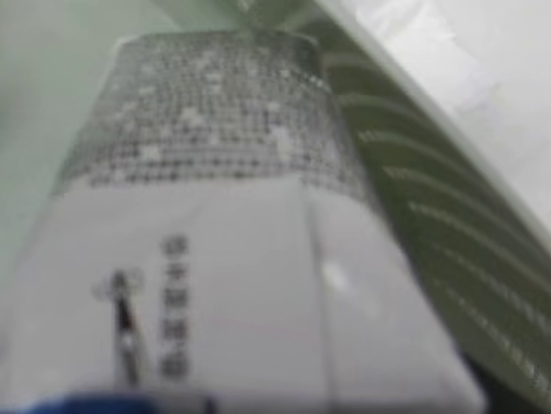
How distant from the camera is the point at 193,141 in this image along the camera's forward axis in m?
0.080

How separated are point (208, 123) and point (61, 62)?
174 mm

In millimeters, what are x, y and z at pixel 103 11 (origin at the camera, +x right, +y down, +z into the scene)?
(-56, -63, 237)

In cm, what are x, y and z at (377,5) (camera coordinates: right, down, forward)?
(3.1, -6.1, 22.8)

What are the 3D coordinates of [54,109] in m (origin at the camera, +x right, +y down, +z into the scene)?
(-0.074, -0.032, 0.244)

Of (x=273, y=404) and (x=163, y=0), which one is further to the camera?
(x=163, y=0)

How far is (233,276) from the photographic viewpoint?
63mm

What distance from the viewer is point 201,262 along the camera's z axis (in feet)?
0.209

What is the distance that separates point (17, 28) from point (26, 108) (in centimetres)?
2.6

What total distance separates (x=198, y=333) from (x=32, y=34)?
0.206 metres

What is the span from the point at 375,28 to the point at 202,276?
0.597 feet

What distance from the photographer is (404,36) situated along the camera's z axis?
0.231m

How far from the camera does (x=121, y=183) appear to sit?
0.242ft

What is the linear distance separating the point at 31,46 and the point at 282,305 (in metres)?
0.204

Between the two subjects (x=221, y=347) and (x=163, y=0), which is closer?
(x=221, y=347)

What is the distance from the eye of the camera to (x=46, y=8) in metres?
0.237

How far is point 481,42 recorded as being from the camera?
23.7 cm

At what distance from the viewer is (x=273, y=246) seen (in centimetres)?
6.7

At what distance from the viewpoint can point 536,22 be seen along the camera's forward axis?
236mm
